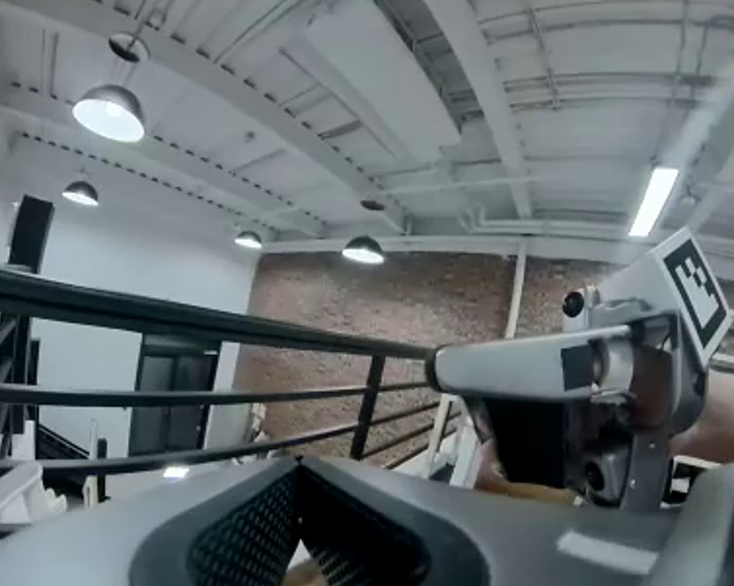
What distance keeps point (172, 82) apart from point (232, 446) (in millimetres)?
3344

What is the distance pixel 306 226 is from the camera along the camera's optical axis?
18.779 ft

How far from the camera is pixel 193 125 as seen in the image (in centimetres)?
296.4

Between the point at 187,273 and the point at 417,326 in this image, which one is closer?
the point at 417,326

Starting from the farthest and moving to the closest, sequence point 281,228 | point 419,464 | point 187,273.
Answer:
1. point 281,228
2. point 187,273
3. point 419,464

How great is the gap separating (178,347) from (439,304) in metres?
5.423

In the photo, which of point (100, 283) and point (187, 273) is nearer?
point (100, 283)

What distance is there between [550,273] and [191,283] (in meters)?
6.263

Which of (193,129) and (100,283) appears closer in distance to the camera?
(193,129)

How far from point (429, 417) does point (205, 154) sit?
5.079 metres

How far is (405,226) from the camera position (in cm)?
498.5

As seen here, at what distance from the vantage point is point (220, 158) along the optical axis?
377.8 centimetres

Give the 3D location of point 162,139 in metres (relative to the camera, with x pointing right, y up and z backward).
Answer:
(-2.690, 2.228, -3.205)

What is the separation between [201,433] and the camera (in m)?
5.941

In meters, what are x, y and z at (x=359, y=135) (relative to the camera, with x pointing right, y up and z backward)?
(-0.030, 1.726, -3.085)

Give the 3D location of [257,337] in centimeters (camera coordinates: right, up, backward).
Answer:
(-30.5, -12.6, -78.3)

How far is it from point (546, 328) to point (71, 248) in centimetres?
732.7

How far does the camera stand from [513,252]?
404.0cm

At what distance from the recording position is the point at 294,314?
5.971 meters

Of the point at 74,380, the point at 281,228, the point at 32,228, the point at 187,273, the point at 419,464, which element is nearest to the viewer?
the point at 32,228

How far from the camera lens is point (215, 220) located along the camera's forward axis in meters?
5.769

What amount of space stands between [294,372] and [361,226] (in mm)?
3189

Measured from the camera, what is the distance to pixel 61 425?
10.389 ft
